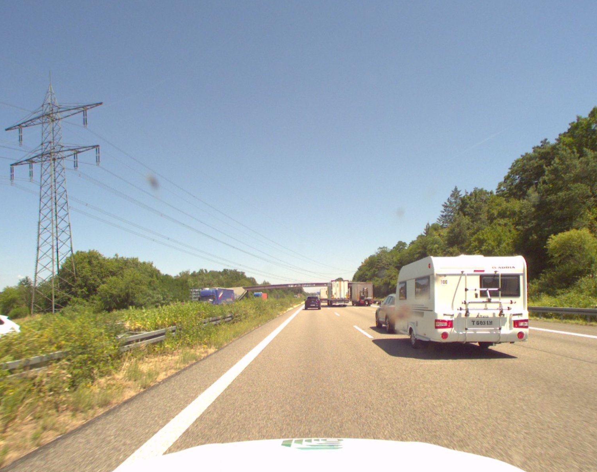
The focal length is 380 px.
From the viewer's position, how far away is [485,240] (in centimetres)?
3768

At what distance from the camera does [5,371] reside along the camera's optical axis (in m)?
4.58

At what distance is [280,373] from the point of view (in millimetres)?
7322

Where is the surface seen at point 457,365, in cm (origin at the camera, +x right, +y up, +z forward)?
(342, -274, 781)

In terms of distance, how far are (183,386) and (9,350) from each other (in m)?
2.55

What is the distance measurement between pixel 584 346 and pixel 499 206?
43.3m

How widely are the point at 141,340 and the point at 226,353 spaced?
2.32 meters

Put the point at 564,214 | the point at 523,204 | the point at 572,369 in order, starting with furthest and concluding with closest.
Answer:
the point at 523,204
the point at 564,214
the point at 572,369

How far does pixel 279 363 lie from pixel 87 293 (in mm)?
73985

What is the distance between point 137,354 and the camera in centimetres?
805

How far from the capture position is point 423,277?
988cm

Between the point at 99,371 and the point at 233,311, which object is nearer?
the point at 99,371

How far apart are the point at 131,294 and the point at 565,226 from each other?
199 feet

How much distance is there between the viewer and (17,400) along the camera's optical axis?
4.33m

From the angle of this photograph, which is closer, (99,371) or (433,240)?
(99,371)

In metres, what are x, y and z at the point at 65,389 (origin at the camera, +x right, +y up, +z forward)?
(-3.08, -2.01, 4.88)

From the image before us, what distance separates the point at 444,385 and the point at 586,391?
6.75 ft

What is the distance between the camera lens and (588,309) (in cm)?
1771

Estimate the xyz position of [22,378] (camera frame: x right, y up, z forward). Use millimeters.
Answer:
(-3893, -1989, 5236)

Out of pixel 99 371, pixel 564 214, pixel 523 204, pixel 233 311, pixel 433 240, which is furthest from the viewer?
pixel 433 240

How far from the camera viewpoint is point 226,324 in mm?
16164

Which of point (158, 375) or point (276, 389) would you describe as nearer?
point (276, 389)

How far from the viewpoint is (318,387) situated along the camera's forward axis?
20.0 ft
